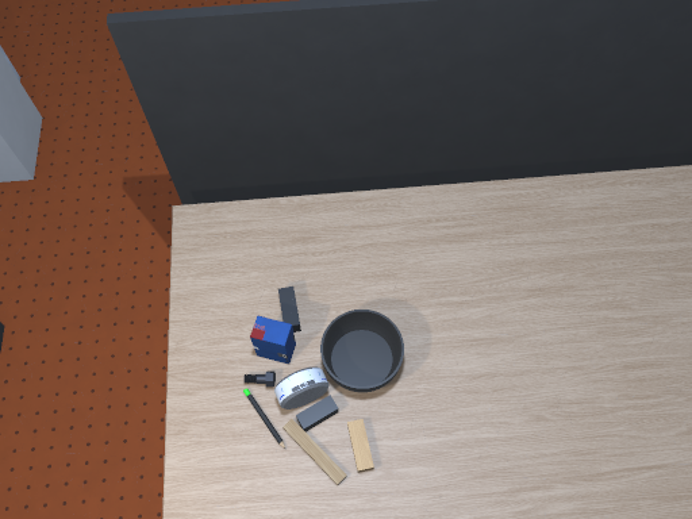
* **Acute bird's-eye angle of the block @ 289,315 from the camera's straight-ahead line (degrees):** 10
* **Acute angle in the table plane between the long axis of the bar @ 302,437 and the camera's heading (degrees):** 44
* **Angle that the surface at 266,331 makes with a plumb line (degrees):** 89
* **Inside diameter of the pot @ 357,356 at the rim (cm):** 13
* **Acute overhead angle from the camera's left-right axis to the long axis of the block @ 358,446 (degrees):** 78
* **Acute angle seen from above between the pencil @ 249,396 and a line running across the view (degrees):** 54
